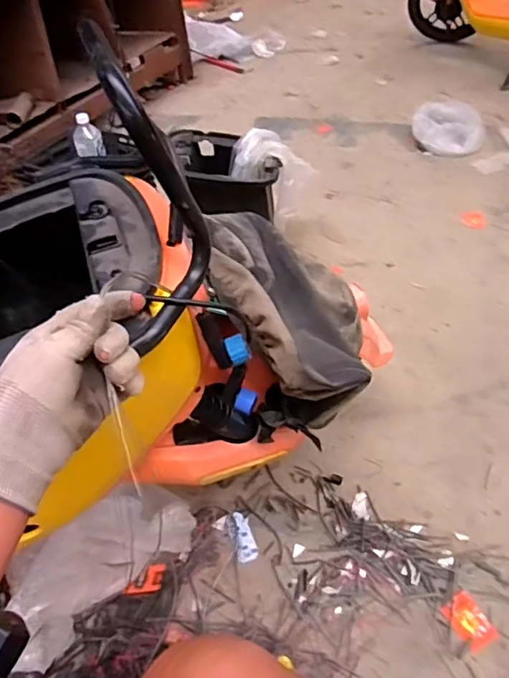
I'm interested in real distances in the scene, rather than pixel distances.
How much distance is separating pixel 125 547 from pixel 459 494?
634 millimetres

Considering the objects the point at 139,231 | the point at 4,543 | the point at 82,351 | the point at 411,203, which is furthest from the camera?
the point at 411,203

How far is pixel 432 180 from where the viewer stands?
1847 millimetres

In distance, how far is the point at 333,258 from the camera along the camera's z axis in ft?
5.02

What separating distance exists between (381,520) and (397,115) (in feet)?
6.48

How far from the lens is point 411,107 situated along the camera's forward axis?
7.829ft

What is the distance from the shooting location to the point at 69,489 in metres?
0.78

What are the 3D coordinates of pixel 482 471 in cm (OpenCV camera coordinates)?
(43.9, 25.5, 101.9)

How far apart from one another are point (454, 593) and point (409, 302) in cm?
72.7

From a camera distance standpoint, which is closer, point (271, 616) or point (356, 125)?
point (271, 616)

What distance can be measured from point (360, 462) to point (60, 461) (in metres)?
0.78

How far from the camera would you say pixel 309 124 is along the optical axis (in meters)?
2.25

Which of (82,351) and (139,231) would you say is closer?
(82,351)

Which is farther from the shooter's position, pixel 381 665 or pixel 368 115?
pixel 368 115

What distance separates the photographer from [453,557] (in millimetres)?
914

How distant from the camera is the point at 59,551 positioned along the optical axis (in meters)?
0.95

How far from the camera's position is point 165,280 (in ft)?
1.80

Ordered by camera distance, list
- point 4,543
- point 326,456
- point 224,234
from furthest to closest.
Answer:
point 326,456 → point 224,234 → point 4,543

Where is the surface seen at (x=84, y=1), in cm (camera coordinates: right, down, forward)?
(-66.7, -132.3, 207.7)

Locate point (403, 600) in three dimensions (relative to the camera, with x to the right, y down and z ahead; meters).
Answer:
(0.245, 0.430, 0.870)

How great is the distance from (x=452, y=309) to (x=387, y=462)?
0.52 metres

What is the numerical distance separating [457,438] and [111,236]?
802 millimetres

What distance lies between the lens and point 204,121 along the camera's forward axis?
2.48m
